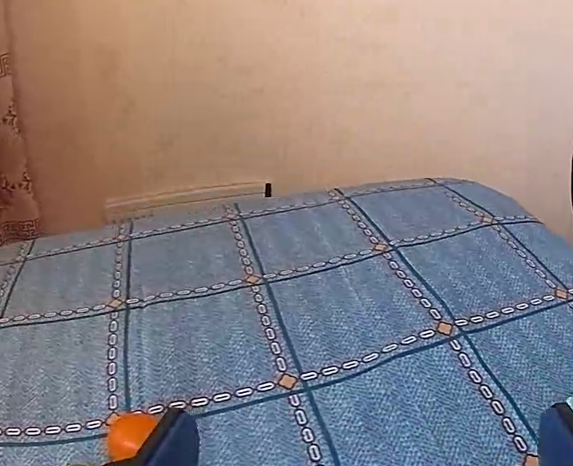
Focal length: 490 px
The surface at (135, 17) is how far from the surface at (245, 448)? Roughly is fine. 38 inches
The surface at (190, 171) is how far from the surface at (127, 247)? Roughly is fine. 27 inches
The surface at (566, 421) is how far from the surface at (15, 73)? Roughly is fine. 47 inches
In this picture, how far from the camera is the surface at (15, 73)? Roughly is fine. 39 inches
Would you say the surface at (127, 247) or the surface at (260, 128) is farther from the camera? the surface at (260, 128)
